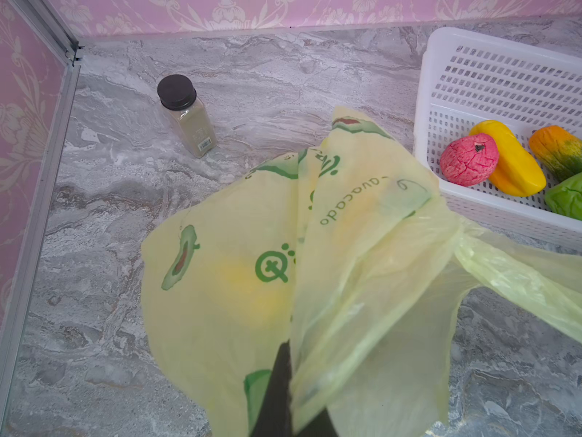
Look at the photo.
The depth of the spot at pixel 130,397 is 11.1 inches.
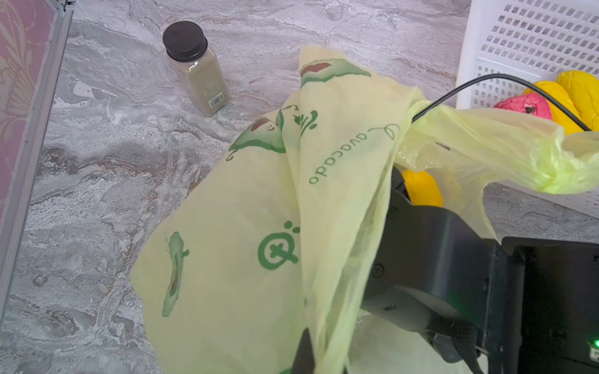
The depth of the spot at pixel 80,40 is 17.6 inches.
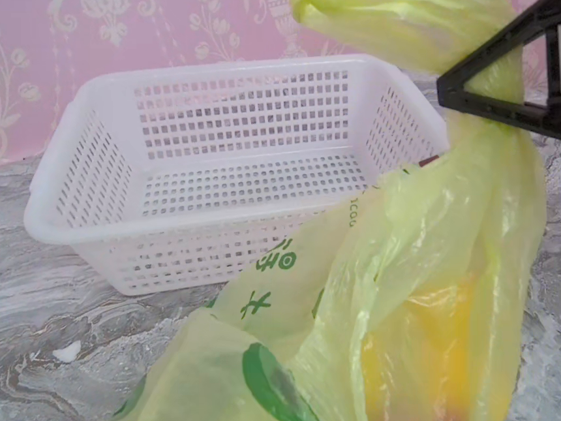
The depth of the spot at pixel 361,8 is 7.7 inches.
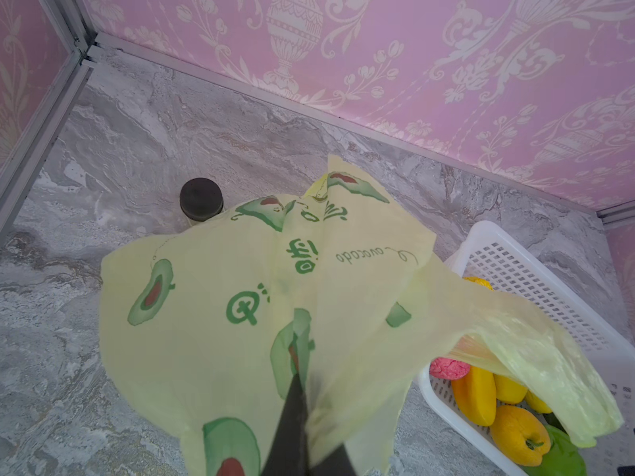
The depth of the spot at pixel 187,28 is 15.9 inches.
